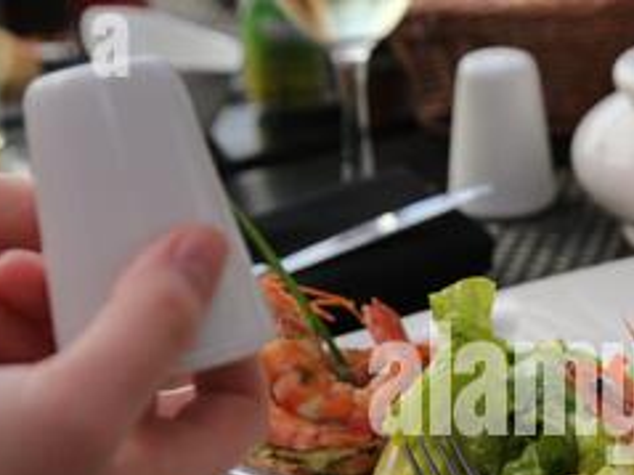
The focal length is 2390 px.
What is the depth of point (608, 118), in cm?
97.0
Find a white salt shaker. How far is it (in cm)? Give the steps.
Location: (131, 197)
Endpoints: (64, 72), (218, 364)
Size in pixels = sqrt((218 - 64)^2 + (364 - 72)^2) = 330 px
Physical size: about 8.0 cm
Depth = focal length * physical size / size in pixels = 2390 * 8.0 / 330 = 57.9 cm
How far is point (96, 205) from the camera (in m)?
0.58
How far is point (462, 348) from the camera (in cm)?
75.8
